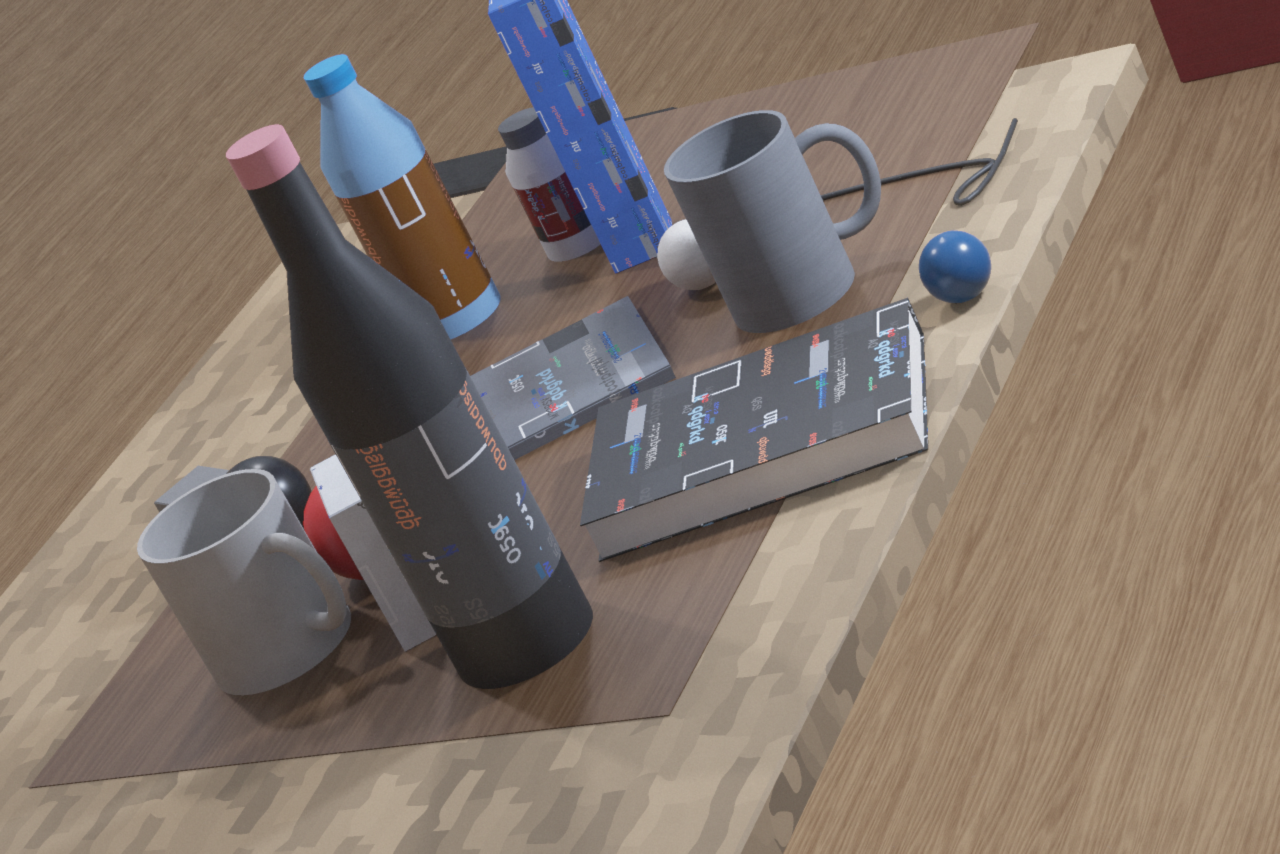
camera-to-mug at 245,582 distance - 1.5 m
camera range to the ball at 955,266 - 1.6 m
camera-nearest of the book at 757,430 and the surface at 279,119 - the book at 757,430
